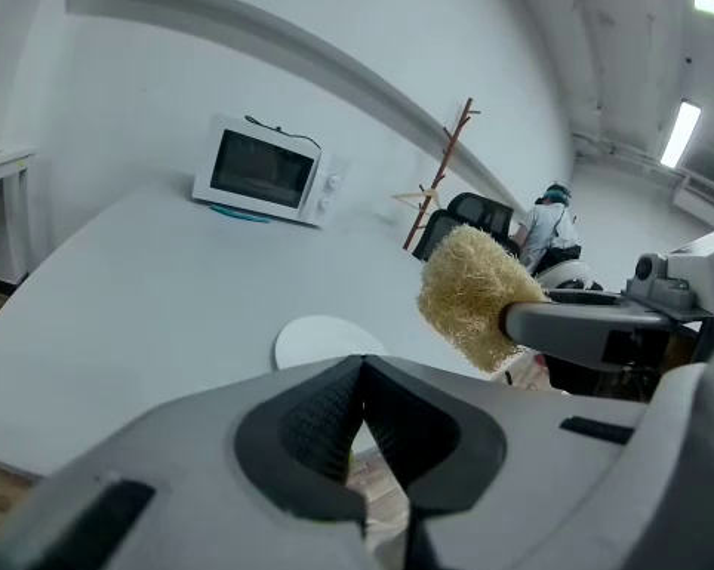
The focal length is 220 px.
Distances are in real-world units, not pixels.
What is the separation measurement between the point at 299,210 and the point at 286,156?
173mm

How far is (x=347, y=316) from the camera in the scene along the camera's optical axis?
38.1 cm

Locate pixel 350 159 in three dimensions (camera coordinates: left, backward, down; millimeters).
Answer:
(39, -1109, -693)

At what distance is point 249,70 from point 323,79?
35.9 centimetres

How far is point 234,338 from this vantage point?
248 millimetres

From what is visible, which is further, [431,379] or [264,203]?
[264,203]

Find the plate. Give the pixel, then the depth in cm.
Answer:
[313,342], 29.5 cm

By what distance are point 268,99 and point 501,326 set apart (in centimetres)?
117.5

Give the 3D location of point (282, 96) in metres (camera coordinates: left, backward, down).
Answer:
(0.354, -0.782, -0.853)

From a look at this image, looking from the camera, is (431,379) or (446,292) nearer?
(431,379)

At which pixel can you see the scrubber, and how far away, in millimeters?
(476, 298), 127 millimeters

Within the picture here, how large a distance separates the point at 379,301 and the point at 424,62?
1.32 meters

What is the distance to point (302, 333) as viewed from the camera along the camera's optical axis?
29.9 centimetres

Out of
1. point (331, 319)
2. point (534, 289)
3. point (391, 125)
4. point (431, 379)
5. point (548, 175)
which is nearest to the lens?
point (431, 379)

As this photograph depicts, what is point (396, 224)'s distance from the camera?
4.998ft

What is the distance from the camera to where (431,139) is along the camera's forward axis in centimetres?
127.3

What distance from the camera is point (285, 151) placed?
539mm

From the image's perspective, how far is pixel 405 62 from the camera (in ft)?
2.60

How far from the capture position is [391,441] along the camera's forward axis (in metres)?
0.09
